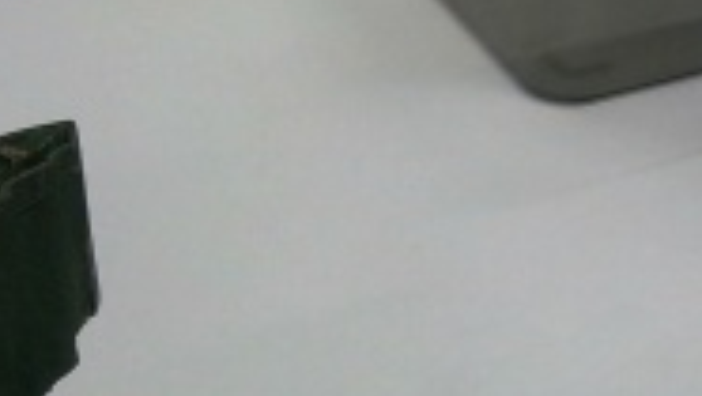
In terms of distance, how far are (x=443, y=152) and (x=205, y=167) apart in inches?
3.26

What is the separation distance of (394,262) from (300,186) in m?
0.05

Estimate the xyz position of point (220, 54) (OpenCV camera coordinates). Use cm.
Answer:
(-5.5, -6.1, 35.1)

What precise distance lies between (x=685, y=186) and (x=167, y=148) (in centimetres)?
18.0

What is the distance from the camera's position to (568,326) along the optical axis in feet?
0.73

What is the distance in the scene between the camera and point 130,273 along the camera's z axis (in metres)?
0.25

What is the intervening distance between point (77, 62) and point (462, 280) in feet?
0.67

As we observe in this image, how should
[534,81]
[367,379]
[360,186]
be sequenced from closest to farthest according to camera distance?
[367,379], [360,186], [534,81]

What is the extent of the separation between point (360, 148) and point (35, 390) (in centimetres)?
21.7

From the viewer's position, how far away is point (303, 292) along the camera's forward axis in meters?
0.24

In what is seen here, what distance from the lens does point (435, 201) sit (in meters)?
0.27

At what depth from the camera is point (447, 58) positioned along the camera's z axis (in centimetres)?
33.5

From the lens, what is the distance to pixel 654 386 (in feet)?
0.68

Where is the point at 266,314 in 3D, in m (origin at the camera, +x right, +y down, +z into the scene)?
(-0.023, 0.032, 0.236)

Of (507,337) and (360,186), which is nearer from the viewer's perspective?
(507,337)

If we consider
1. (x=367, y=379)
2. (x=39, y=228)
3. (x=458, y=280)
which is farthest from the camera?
(x=458, y=280)

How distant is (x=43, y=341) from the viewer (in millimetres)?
82

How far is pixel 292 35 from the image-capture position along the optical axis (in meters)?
0.36

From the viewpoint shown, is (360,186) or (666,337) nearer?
(666,337)

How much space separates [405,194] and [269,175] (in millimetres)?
48

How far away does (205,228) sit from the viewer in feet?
0.87

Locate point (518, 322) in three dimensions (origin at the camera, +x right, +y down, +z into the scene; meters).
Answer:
(0.046, 0.034, 0.225)
